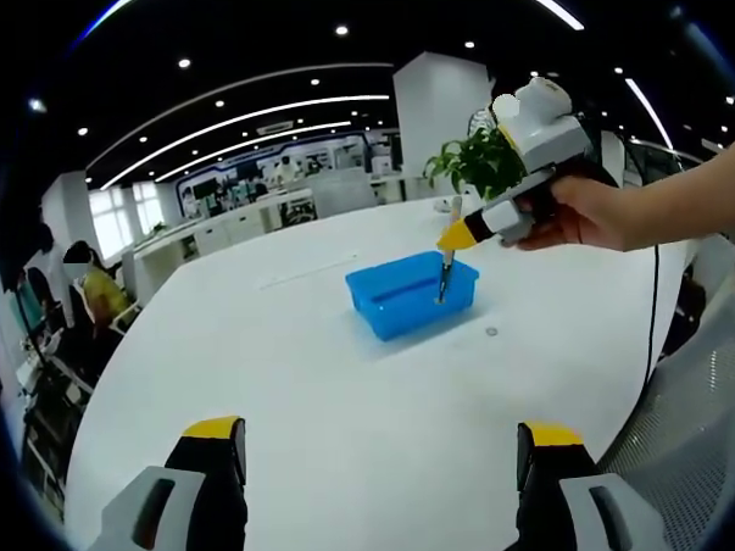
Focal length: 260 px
[INFO] the surface at x=328, y=500 depth value: 15 centimeters
[INFO] farther target (the small washer located at x=491, y=333, the surface at x=213, y=291): The surface at x=213, y=291
[INFO] sensor-to-surface at x=372, y=229 distance: 81 centimeters
[INFO] distance from camera to the surface at x=339, y=105: 427 centimeters
[INFO] camera range to the surface at x=190, y=276: 75 centimeters
[INFO] camera distance the surface at x=447, y=235 minus the surface at x=379, y=491: 9 centimeters
